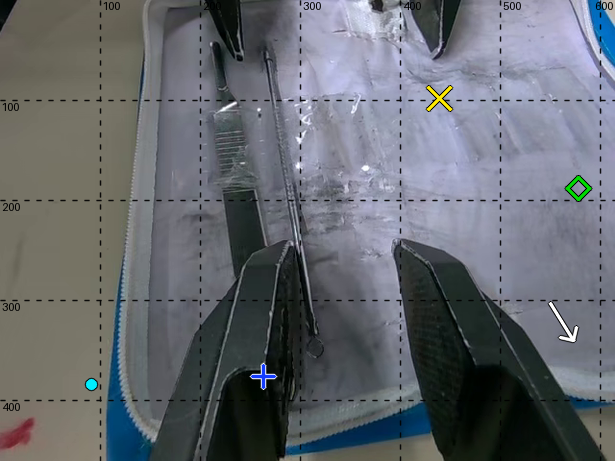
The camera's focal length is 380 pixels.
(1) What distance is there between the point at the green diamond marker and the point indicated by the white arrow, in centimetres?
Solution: 5.0 cm
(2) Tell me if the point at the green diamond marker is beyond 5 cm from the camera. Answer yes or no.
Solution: Yes.
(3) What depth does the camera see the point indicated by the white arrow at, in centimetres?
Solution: About 9.7 cm from the camera.
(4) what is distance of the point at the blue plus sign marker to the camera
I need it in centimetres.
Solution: The point at the blue plus sign marker sits about 5.8 cm away.
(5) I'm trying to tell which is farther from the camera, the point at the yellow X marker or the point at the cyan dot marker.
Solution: The point at the yellow X marker is the more distant one.
